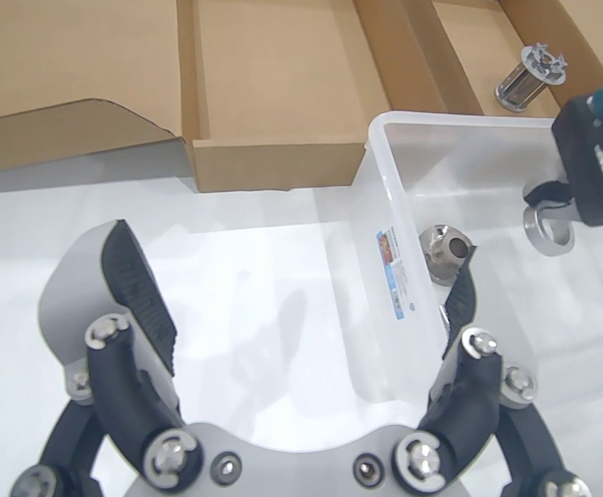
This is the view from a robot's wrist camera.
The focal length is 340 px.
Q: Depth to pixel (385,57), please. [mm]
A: Estimated at 360 millimeters.
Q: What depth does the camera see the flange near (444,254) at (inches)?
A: Maybe 11.7 inches.
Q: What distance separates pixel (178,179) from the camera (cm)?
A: Depth: 28.3 centimeters.
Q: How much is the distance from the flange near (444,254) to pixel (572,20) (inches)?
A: My estimate is 14.6 inches.
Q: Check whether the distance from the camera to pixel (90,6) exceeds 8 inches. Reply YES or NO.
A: YES.
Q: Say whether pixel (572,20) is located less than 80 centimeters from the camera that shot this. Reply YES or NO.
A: YES.
